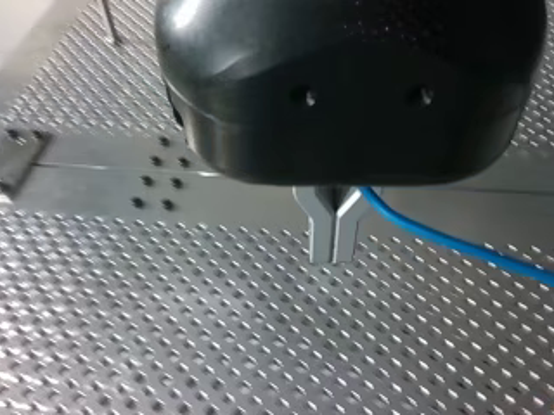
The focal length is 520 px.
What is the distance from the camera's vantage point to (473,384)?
37.8cm

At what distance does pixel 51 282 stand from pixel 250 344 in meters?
0.187

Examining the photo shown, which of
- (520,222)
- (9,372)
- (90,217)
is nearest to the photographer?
(9,372)

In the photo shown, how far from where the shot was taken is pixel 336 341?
407mm

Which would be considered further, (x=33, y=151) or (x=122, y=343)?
(x=33, y=151)

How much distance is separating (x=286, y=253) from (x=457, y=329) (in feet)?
0.513

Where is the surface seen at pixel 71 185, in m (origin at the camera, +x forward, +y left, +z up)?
(0.540, 0.207, 0.022)

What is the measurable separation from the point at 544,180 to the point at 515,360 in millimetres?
201

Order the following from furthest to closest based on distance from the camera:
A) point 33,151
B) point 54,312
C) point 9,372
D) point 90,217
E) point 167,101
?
1. point 167,101
2. point 33,151
3. point 90,217
4. point 54,312
5. point 9,372

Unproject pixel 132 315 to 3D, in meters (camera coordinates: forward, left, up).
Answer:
(0.434, 0.119, -0.089)

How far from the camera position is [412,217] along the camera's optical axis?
1.599ft

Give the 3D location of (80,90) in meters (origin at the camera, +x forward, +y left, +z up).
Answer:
(0.651, 0.237, 0.141)

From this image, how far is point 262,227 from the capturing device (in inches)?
19.25

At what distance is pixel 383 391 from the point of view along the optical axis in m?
0.378

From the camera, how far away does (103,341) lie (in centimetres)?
42.0

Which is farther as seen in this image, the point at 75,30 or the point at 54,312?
the point at 75,30

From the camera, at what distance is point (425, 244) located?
18.19 inches

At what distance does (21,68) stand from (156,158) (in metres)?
0.268

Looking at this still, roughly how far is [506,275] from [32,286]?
0.405 m

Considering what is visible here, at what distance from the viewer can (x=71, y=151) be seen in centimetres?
57.6

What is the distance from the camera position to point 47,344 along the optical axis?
16.62 inches

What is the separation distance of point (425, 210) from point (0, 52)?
6.286 ft

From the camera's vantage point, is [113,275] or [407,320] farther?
[113,275]
